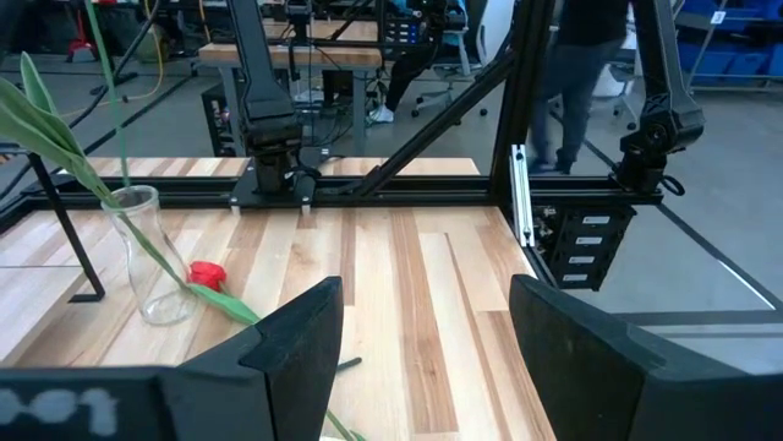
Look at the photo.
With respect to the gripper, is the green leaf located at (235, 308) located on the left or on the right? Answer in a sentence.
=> In this image, the green leaf located at (235, 308) sits on the gripper's left.
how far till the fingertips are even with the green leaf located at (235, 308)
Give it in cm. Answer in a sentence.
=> Projected onto the approach axis, the distance from the fingertips to the green leaf located at (235, 308) comes to 26.7 cm.
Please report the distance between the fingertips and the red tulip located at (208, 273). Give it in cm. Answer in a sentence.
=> Right now, the red tulip located at (208, 273) is 40.5 cm from the gripper tips.
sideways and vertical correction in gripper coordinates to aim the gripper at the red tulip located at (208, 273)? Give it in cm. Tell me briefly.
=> Shift 22.2 cm left and 15.0 cm down.
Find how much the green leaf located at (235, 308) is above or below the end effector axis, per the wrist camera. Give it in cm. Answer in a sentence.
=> The vertical component of the green leaf located at (235, 308)'s offset from the gripper axis, in the wrist image, is 17.1 cm down.
